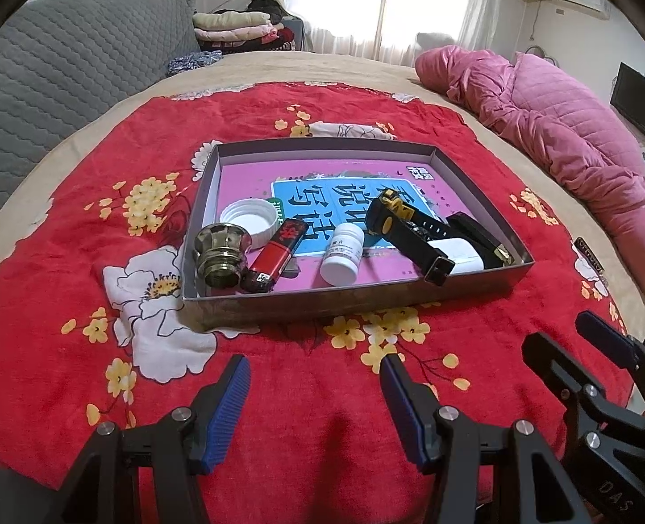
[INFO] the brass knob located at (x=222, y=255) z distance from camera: 6.9 inches.
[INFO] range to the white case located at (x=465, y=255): 8.4 inches.
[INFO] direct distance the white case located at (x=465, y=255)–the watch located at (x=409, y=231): 2.7 inches.
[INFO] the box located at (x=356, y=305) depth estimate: 7.4 inches.
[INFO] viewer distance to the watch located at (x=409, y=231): 7.4 inches.
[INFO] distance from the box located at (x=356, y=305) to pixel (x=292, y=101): 17.7 inches.
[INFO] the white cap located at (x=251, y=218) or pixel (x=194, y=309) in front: Pixel (x=194, y=309).
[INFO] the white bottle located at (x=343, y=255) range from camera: 7.5 inches.
